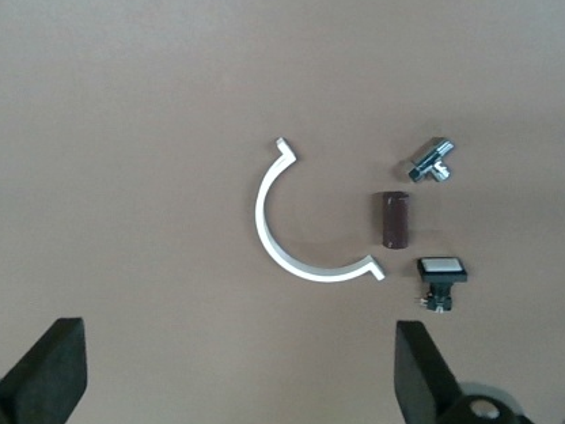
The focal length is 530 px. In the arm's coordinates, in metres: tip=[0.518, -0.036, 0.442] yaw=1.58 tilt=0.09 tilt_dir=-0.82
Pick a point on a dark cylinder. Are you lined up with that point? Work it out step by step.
Dark cylinder: pixel (394, 200)
Going straight down, the gripper lands at: (290, 148)
Offset right in the image ≈ 0.115 m
Offset up in the image ≈ -0.057 m
Image right, in the arm's axes = (cos(yaw), sin(yaw)) = (cos(1.58), sin(1.58)) = (-0.009, 1.000)
Image up, in the arm's axes = (-sin(yaw), cos(yaw)) = (-1.000, -0.009)
Move = offset right × image right + offset up × image up = 0.115 × (-0.009, 1.000) + (-0.057) × (-1.000, -0.009) = (0.056, 0.116) m
Goal = tip + move = (0.518, -0.036) + (0.056, 0.116) = (0.574, 0.080) m
Distance to move = √(0.056² + 0.116²) = 0.129 m
Lined up (within 0.02 m)? 0.129 ≥ 0.02, so no
